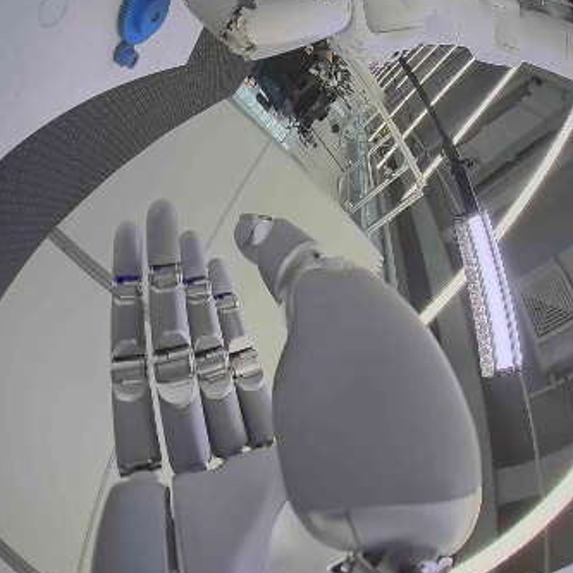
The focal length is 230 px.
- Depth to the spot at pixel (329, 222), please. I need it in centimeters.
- Roughly 135.2 cm.
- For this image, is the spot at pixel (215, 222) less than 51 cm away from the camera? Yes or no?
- No
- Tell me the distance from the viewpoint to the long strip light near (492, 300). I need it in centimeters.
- It's roughly 48.5 cm from the lens.
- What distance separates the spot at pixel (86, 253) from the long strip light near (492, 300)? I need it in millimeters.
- About 1447 mm.
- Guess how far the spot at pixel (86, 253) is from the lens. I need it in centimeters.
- It's about 76.5 cm away.
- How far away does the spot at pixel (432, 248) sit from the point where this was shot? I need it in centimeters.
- About 270.9 cm.
